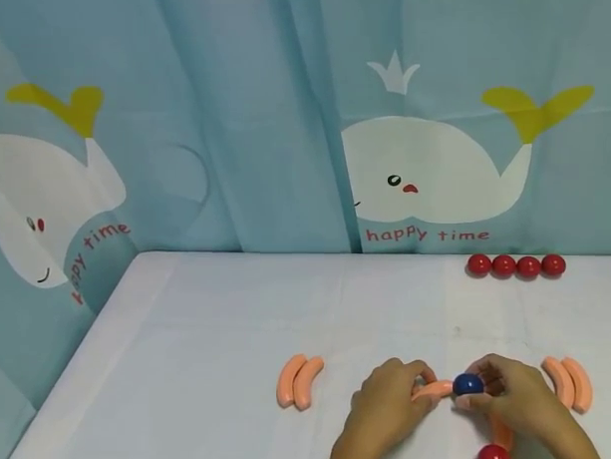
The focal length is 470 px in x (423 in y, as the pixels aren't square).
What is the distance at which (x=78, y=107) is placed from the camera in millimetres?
608

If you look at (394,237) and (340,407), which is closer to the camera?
(340,407)

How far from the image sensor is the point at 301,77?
0.52 meters

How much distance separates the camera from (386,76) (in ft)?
1.53

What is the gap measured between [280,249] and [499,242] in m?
0.34

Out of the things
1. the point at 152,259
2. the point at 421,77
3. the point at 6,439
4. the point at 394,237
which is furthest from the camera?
the point at 152,259

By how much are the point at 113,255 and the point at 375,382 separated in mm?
498

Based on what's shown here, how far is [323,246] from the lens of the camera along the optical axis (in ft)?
2.46

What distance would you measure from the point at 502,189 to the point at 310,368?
0.35m

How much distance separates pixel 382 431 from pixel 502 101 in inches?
15.21

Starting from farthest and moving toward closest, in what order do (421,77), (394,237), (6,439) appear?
(394,237) → (6,439) → (421,77)

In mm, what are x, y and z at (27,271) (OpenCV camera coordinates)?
(-314, 52, 605)

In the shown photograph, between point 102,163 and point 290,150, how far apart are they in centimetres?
27.2

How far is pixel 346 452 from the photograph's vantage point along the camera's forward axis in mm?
441

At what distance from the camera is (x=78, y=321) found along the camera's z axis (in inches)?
27.46

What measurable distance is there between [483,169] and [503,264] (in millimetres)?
184

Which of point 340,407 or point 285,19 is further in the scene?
point 340,407

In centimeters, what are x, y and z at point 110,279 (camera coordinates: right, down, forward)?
(-29.6, 8.4, 79.7)

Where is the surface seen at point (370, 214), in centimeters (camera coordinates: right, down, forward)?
(9.3, -2.4, 66.3)

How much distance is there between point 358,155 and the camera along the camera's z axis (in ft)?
1.86

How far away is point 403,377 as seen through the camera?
49.6cm

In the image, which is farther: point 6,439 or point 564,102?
point 6,439

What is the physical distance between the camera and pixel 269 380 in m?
0.60
